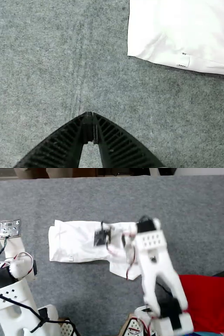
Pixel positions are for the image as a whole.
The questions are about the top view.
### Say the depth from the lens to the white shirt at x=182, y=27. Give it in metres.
About 0.244 metres from the camera.

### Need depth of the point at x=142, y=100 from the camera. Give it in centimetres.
About 25.1 centimetres from the camera.

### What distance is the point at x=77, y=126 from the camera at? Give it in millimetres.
Depth: 115 millimetres.

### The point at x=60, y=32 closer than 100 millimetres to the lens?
No.

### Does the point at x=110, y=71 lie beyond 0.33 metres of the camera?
No.

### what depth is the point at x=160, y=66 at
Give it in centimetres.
Approximately 25.0 centimetres.

